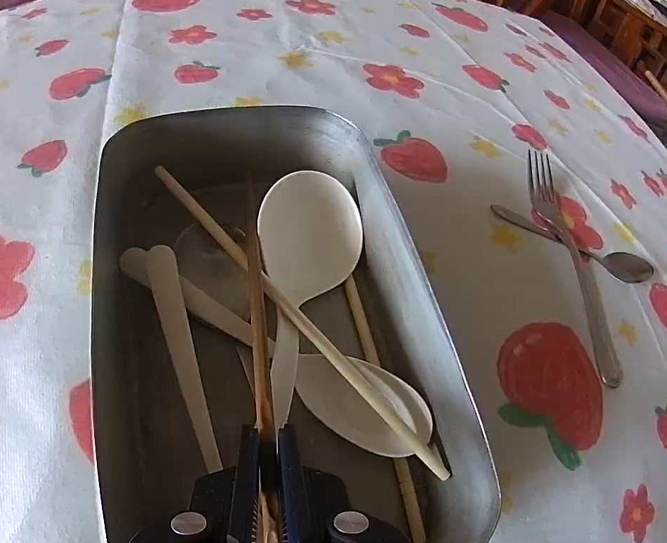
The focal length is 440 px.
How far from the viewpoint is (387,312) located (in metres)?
0.20

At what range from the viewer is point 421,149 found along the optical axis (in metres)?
0.30

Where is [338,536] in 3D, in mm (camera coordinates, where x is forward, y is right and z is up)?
(71, 2, -49)

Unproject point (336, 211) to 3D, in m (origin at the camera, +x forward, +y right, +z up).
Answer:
(0.211, 0.002, 0.029)

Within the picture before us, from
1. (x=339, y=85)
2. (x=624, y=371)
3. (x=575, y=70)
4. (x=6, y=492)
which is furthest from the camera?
(x=575, y=70)

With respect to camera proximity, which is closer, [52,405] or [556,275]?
[52,405]

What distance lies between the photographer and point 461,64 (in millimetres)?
408

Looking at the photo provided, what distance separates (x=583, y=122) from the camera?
0.41m

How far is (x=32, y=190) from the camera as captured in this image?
21.7 centimetres

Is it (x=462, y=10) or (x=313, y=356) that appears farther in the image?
(x=462, y=10)

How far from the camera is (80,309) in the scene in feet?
0.60

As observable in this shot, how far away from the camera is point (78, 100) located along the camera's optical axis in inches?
10.74

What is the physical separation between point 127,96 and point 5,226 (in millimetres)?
137

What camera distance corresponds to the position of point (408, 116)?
321 millimetres

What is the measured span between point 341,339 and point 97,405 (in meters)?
0.11

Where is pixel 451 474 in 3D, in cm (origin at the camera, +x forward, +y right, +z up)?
(14.7, 4.7, -7.4)

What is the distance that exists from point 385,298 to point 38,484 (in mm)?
175

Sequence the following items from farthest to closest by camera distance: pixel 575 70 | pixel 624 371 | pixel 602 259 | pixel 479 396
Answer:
pixel 575 70, pixel 602 259, pixel 624 371, pixel 479 396

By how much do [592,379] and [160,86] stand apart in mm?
354

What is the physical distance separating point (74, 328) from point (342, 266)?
0.13m

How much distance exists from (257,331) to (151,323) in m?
0.07

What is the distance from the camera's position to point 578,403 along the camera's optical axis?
0.689ft

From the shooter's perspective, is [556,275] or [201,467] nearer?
[201,467]
